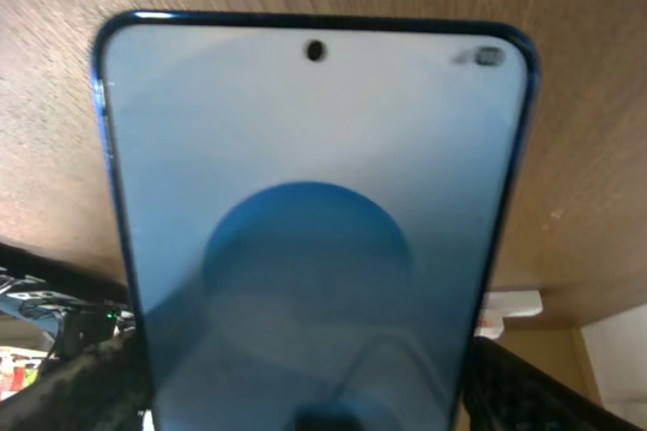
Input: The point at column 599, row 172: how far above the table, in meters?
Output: Its height is 0.000 m.
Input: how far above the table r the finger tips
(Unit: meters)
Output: The tips are 0.115 m up.
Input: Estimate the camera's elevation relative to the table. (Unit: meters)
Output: The camera is at 0.124 m.
